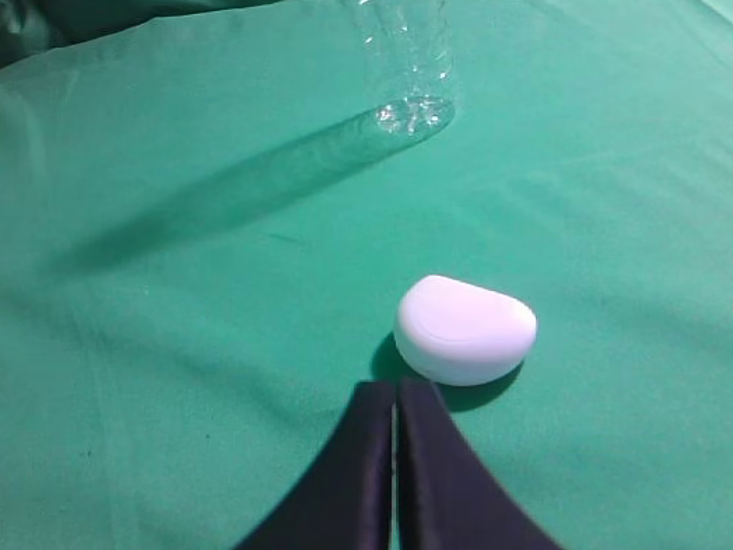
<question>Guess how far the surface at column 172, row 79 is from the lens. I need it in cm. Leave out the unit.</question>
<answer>53.7</answer>
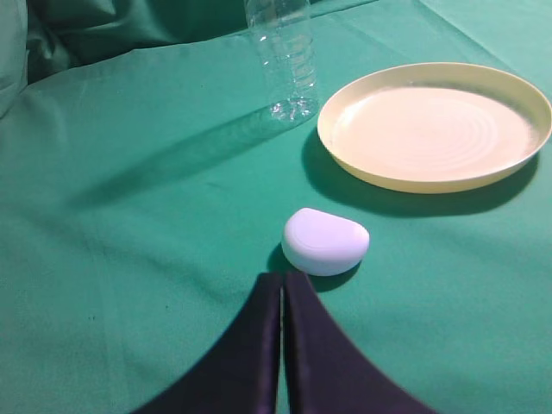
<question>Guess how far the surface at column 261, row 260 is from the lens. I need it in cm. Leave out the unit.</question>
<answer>31.3</answer>
